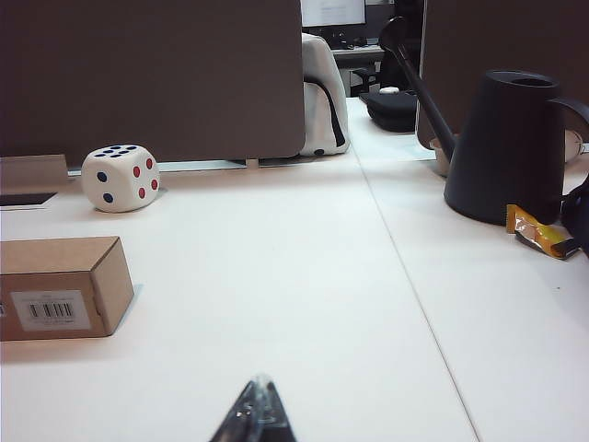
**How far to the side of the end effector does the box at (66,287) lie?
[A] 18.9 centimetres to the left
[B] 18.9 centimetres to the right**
A

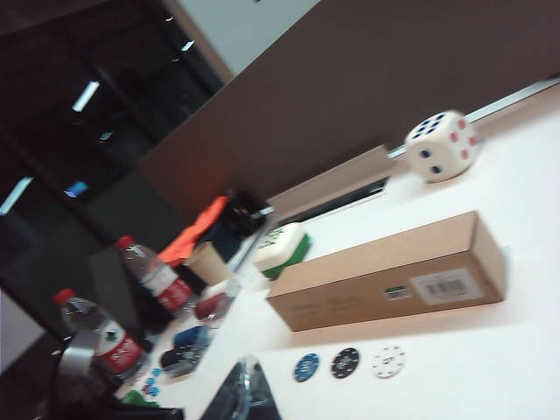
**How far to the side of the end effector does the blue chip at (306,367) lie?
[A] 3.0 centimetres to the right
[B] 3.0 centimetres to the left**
A

